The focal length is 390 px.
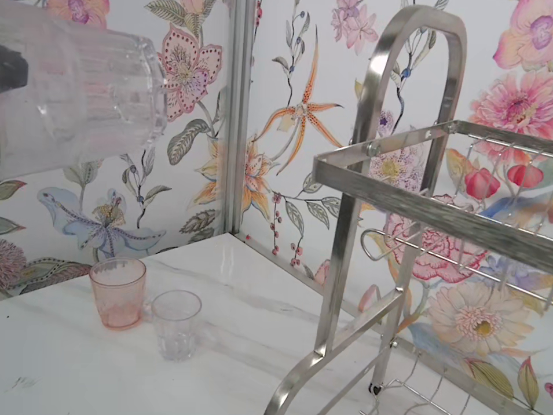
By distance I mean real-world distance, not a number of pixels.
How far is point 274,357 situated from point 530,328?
350mm

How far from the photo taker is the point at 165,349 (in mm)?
512

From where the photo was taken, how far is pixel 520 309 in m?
0.510

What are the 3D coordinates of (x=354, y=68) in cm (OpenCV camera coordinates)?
(12.5, -20.6, 63.9)

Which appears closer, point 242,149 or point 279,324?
point 279,324

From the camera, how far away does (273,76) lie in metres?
0.761

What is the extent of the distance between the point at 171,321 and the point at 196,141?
399 millimetres

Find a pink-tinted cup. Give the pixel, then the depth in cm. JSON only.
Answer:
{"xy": [116, 292], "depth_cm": 52.1}

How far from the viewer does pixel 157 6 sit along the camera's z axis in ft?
2.206

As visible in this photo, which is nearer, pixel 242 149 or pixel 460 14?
pixel 460 14

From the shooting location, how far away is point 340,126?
0.675 m

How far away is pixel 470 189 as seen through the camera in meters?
0.539

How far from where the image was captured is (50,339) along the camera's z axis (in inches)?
20.61

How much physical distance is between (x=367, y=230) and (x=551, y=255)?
51.3 cm

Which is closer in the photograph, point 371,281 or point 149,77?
point 149,77

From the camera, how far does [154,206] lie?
78.5 centimetres

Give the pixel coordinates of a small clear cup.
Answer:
(175, 323)

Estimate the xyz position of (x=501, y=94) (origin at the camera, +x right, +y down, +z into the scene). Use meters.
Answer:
(0.283, -0.131, 0.494)

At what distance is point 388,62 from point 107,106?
173mm
